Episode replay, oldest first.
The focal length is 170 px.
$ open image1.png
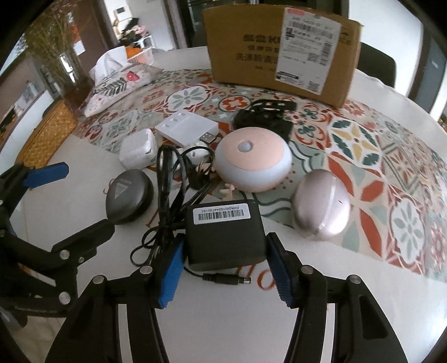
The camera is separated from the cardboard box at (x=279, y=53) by 18 cm.
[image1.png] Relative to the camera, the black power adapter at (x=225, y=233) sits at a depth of 11 cm.
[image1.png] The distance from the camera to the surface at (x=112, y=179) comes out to 19 cm.
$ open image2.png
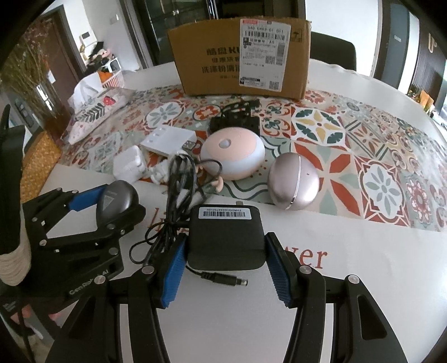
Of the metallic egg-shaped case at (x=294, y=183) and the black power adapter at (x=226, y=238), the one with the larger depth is the metallic egg-shaped case.
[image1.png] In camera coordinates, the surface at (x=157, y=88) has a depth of 32 cm.
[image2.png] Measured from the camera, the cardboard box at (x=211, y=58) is 23 cm away.
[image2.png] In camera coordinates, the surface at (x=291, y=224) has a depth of 15 cm.
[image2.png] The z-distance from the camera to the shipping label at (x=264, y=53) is 19 cm.
